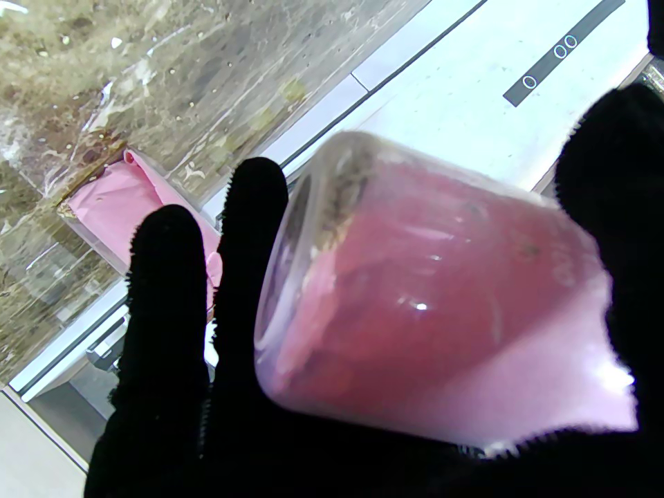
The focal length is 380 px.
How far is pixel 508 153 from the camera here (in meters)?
0.700

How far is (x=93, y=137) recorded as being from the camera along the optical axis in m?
0.196

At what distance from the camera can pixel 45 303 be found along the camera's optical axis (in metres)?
0.342

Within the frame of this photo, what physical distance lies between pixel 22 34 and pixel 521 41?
0.857 meters

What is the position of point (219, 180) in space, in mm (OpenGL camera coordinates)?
(-134, 82, -460)

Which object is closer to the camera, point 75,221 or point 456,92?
point 75,221

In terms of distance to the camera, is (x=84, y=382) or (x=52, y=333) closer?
(x=52, y=333)

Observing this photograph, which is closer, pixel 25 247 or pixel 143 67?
pixel 143 67

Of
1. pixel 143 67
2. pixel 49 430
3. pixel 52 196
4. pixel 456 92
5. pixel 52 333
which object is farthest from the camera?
pixel 456 92

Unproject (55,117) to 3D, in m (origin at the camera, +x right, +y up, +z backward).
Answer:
(-0.117, 0.056, -0.164)

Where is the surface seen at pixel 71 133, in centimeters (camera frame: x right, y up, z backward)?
(-12.1, 5.4, -18.1)

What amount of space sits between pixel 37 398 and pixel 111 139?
525 millimetres

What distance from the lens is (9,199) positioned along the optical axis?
18.4 cm

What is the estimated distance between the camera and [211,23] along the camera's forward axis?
0.193m

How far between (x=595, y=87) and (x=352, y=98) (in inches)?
20.62

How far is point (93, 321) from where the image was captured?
554 millimetres

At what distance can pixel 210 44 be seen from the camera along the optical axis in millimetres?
208

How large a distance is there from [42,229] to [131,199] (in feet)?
0.195

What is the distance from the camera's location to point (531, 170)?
2.308ft

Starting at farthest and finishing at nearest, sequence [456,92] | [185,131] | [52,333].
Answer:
[456,92] > [52,333] > [185,131]

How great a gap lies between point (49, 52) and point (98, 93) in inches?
1.50

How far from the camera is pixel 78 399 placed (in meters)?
0.557

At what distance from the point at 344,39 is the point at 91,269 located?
333 millimetres
